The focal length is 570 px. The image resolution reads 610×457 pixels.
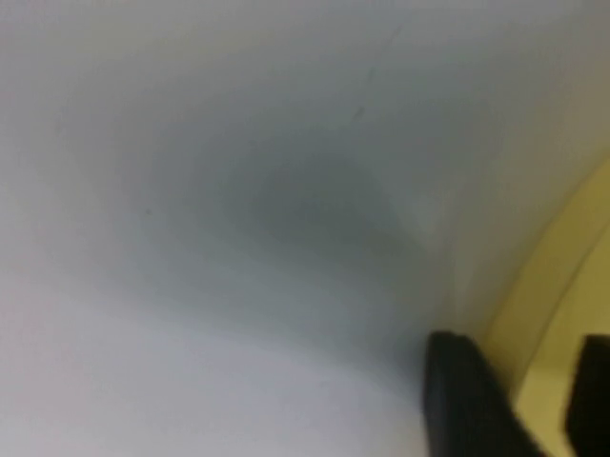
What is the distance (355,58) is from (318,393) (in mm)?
61

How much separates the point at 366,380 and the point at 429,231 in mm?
31

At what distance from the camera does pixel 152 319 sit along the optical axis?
0.326ft

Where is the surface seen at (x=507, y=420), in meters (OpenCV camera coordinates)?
(0.028, 0.025, 0.079)

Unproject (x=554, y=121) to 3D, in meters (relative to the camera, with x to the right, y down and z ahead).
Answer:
(0.048, -0.022, 0.111)

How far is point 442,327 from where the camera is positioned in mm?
115

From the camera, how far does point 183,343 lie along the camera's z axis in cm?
10.2

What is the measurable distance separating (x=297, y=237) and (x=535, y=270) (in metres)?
0.049

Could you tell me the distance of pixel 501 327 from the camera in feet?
0.378

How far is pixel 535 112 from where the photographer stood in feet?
0.358

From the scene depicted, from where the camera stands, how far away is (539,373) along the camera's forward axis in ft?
0.376

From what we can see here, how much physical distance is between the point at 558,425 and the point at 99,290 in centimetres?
9.2

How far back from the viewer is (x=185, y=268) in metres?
0.099

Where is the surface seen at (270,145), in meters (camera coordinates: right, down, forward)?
(-0.005, -0.015, 0.097)

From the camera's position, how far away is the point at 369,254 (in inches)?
4.18

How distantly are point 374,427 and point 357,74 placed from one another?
0.068m

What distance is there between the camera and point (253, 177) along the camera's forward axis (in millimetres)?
97
